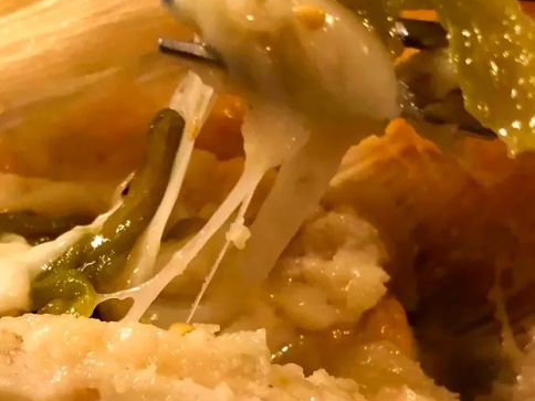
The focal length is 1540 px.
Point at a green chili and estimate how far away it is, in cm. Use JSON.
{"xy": [114, 233], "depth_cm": 20.2}
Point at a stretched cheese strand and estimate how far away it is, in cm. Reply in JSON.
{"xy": [195, 118], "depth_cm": 20.7}
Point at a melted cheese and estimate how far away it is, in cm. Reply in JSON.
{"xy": [7, 268], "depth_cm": 20.0}
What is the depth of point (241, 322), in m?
0.20
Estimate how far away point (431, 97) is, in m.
0.19
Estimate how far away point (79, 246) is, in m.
0.20
